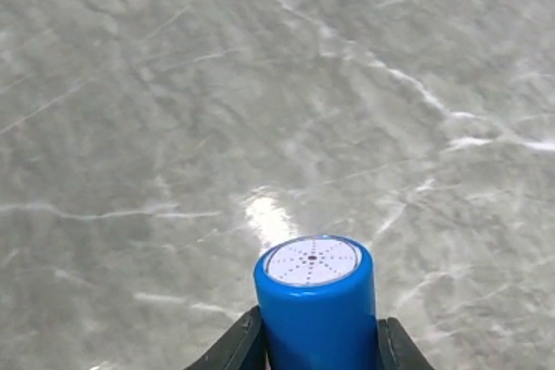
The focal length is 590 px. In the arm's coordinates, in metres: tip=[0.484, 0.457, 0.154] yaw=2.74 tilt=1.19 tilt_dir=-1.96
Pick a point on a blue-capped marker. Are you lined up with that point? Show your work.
Blue-capped marker: pixel (311, 280)
Where the gripper would land if lowered straight down: (320, 328)
Gap right in the image: about -0.001 m
Gap up in the image: about 0.006 m
Image right, in the arm's axes = (cos(yaw), sin(yaw)) = (cos(2.74), sin(2.74)) = (-0.920, 0.391)
Image up, in the arm's axes = (-sin(yaw), cos(yaw)) = (-0.391, -0.920)
Move = gap right * image right + gap up * image up = -0.001 * (-0.920, 0.391) + 0.006 * (-0.391, -0.920) = (-0.001, -0.006) m
Goal = tip + move = (0.484, 0.457) + (-0.001, -0.006) = (0.483, 0.451) m
Distance to move = sqrt((-0.001)^2 + (-0.006)^2) = 0.006 m
Lined up (within 0.02 m)? 0.006 < 0.02, so yes
